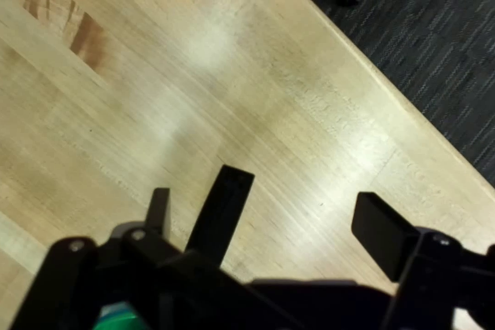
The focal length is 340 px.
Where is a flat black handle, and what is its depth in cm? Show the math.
Location: (222, 211)
Edge pixels: (202, 206), (238, 221)
Size in the image = √((238 - 202)² + (221 - 206)²) = 39 px
True size ≈ 2.0 cm
Distance = focal length · true size / size in the image = 340 · 2.0 / 39 = 17.4 cm
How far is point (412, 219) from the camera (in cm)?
24.8
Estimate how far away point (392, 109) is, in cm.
23.1
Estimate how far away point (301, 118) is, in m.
0.236
